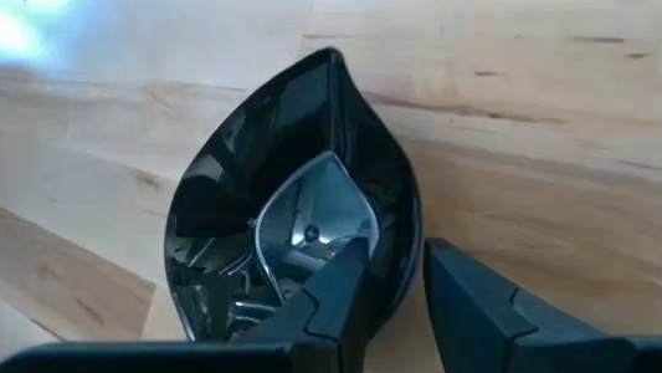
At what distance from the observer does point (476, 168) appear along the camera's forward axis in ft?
0.397

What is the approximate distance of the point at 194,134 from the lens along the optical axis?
18.5cm

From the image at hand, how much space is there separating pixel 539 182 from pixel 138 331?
0.172m

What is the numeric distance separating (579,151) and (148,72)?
0.653 feet

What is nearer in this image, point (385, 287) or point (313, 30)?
point (385, 287)

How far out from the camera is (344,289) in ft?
0.242

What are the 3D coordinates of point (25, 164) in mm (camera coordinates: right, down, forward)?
(-183, -13, 253)

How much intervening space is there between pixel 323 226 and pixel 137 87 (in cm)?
15.2

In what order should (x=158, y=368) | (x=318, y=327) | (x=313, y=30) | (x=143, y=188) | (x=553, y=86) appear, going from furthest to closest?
(x=143, y=188) → (x=313, y=30) → (x=553, y=86) → (x=318, y=327) → (x=158, y=368)

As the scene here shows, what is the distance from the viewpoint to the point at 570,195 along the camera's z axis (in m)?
0.107

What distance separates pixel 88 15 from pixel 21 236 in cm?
13.6

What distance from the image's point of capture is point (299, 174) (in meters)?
0.121

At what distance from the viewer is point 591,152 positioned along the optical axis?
0.106 meters

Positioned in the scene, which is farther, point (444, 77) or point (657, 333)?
point (444, 77)

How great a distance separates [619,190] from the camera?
101mm

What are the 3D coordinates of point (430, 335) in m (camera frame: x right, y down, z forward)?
(0.030, 0.045, 0.119)

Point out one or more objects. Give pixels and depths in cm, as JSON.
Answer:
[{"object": "leaf-shaped dish", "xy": [293, 245], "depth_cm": 11.8}]

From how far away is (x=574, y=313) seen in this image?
0.333ft
